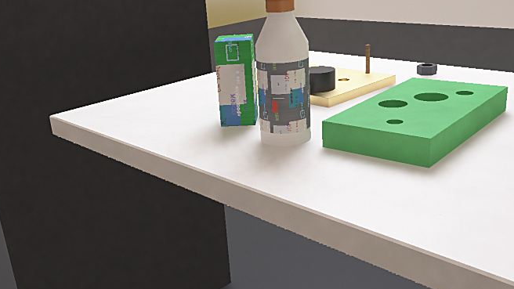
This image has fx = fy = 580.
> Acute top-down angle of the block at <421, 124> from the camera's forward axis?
40°
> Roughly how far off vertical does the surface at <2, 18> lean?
0°
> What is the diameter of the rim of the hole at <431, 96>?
38 mm
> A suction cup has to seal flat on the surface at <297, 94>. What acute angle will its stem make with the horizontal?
0°
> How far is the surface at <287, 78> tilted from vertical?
0°
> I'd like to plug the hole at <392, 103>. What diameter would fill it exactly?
32 mm
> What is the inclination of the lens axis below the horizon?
19°
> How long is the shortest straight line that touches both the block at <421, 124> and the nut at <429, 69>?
135 mm
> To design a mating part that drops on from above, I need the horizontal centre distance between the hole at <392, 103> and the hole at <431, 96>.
51 mm
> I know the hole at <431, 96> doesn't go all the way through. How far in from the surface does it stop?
9 mm
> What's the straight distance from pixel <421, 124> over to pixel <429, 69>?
335 mm
